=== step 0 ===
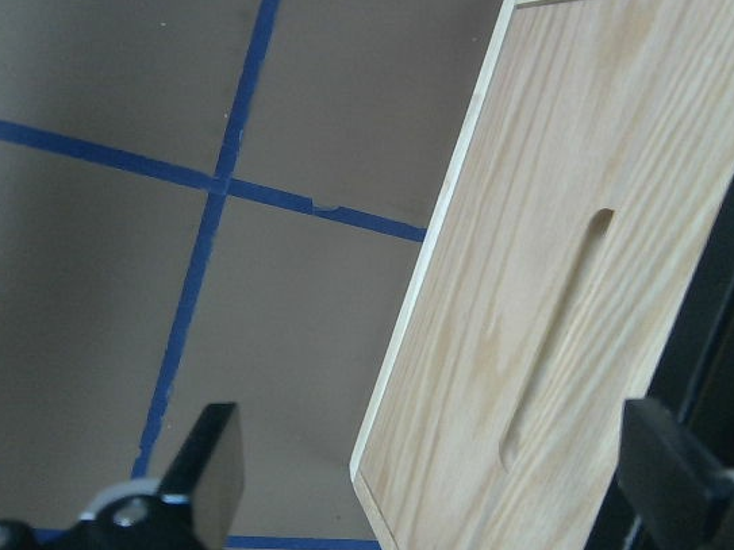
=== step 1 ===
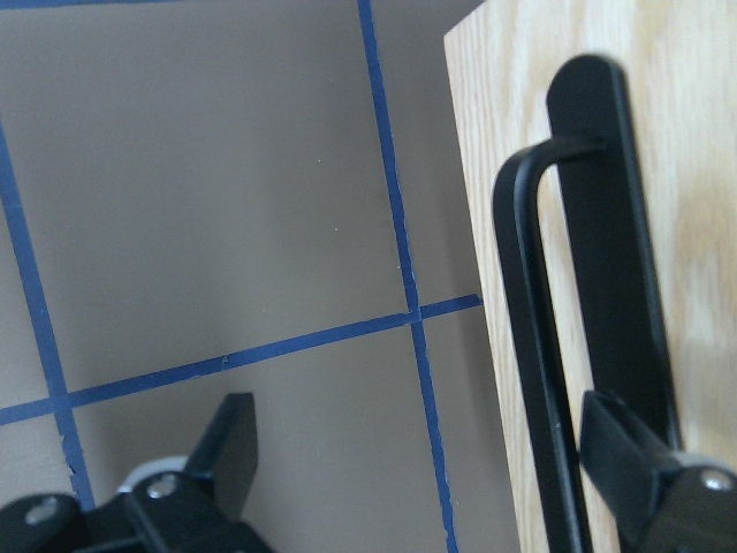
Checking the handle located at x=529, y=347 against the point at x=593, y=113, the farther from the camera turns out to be the point at x=593, y=113.
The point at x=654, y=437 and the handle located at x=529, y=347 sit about 4.0 cm from each other.
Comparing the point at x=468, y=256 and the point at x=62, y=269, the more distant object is the point at x=468, y=256.
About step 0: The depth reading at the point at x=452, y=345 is 34.2 cm.
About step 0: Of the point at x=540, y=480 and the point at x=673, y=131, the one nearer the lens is the point at x=673, y=131.
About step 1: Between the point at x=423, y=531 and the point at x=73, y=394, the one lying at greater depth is the point at x=423, y=531.
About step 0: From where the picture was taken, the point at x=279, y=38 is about 33.8 cm away.
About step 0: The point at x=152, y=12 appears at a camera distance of 31.7 cm.
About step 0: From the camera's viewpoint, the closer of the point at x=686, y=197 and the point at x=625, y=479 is the point at x=625, y=479.
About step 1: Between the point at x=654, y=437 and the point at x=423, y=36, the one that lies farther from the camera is the point at x=423, y=36.
